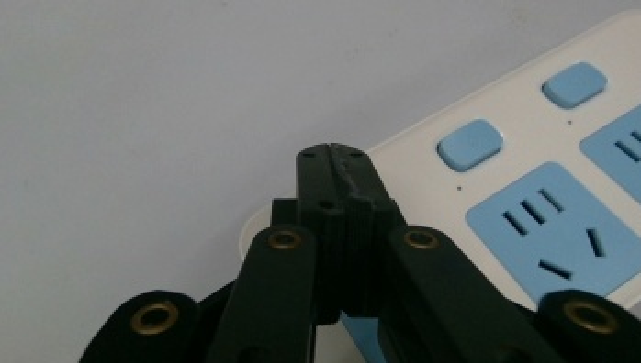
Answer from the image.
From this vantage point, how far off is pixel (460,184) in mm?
114 mm

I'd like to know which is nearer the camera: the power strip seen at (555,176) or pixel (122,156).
the power strip seen at (555,176)

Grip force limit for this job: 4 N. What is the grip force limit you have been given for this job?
The grip force limit is 4 N.

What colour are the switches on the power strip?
The switches are light blue.

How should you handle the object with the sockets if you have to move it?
Grip its casing, avoiding the socket slots.

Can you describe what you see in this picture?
Your closed black gripper is in front of a power strip with switches and sockets, lying on a plain pale surface.

